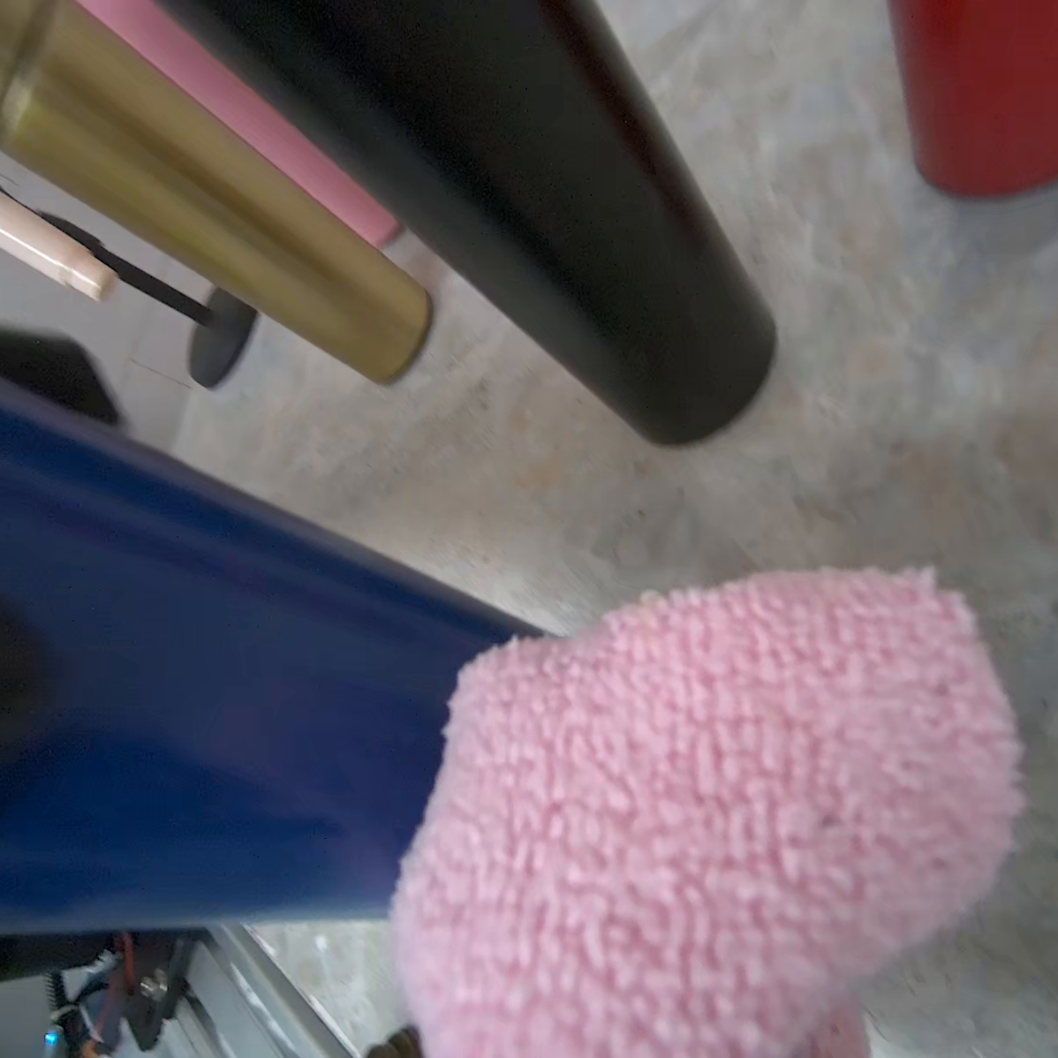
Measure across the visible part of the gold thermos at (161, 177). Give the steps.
Physical size ≈ 6.4 cm
Opposite edges: (128, 230), (205, 109)
Size in pixels = √((205 - 128)² + (230 - 109)²) = 143 px
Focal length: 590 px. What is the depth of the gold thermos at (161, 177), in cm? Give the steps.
Depth = focal length · physical size / size in pixels = 590 · 6.4 / 143 = 26.4 cm
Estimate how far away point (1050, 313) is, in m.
0.174
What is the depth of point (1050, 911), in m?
0.143
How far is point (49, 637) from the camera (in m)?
0.064
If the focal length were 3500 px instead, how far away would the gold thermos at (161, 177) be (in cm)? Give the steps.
Depth = focal length · physical size / size in pixels = 3500 · 6.4 / 143 = 156.6 cm
